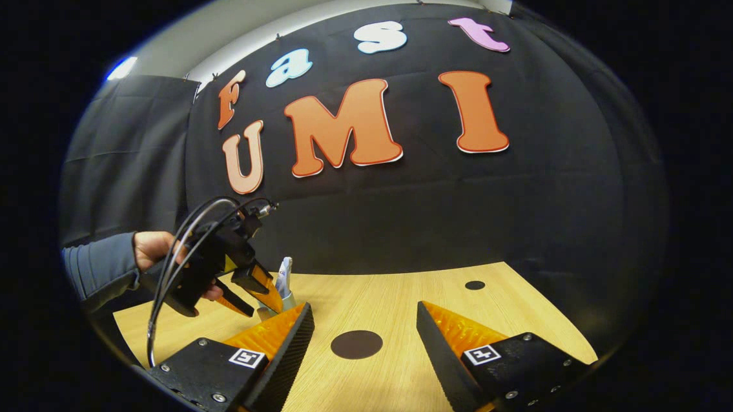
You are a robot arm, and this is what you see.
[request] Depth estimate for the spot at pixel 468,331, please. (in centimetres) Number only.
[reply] 8.8
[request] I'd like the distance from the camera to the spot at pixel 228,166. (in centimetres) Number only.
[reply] 75.0
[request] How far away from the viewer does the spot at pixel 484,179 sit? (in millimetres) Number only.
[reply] 494
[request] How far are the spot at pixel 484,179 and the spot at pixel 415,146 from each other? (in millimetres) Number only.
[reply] 216
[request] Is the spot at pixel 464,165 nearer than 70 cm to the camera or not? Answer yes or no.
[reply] Yes.
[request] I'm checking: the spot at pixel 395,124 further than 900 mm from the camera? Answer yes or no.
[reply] No.
